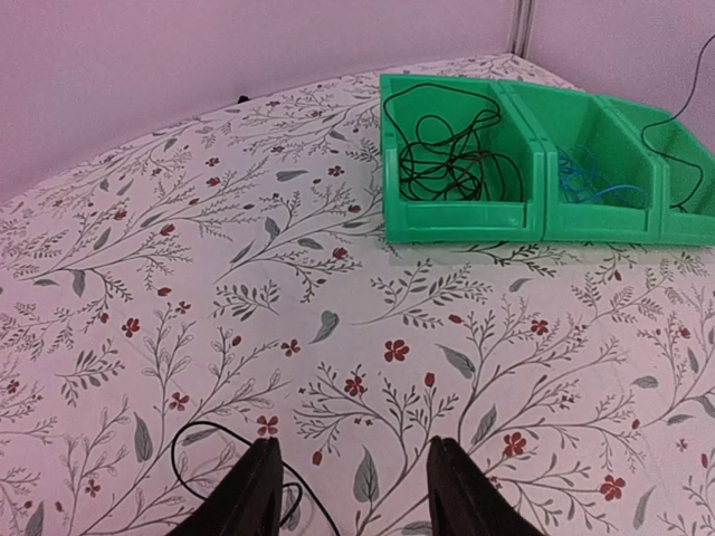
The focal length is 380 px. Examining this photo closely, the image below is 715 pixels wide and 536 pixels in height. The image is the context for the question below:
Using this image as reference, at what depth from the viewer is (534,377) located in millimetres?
221

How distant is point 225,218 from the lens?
330mm

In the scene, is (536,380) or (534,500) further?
(536,380)

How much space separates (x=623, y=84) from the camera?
0.502 meters

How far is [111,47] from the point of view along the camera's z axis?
0.376 meters

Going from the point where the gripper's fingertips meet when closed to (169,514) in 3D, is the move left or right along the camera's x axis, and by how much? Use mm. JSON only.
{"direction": "left", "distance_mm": 107}

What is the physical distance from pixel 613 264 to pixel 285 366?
0.281m

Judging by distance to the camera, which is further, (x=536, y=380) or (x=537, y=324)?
(x=537, y=324)

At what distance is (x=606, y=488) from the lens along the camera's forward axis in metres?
0.166

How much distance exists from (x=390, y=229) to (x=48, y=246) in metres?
0.358

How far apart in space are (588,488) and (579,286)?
0.156 meters

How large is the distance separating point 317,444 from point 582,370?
7.09 inches

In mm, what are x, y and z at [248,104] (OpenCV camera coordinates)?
(-147, -221, 488)

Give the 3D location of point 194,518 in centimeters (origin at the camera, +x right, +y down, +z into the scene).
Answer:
(-3.0, 4.8, 5.6)

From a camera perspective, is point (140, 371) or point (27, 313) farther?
point (27, 313)

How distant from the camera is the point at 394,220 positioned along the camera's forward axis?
266mm

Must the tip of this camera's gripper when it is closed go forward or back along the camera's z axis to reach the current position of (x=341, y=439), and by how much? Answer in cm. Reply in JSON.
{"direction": "forward", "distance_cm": 10.9}

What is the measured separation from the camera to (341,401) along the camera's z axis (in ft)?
0.717

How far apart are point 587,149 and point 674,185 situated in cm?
12.4

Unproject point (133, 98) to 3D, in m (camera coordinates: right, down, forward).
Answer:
(-0.309, -0.230, 0.440)

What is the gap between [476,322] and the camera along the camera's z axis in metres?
0.251

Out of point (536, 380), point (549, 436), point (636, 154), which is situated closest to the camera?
point (549, 436)

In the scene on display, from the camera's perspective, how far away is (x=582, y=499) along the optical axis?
16.5 cm

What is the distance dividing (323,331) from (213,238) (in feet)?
0.444

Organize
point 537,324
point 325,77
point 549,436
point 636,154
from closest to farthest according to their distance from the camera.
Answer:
point 549,436, point 537,324, point 636,154, point 325,77

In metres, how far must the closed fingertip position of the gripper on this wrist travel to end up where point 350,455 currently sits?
0.117

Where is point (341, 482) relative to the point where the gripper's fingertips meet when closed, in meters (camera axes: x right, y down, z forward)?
(-0.007, 0.069, 0.092)
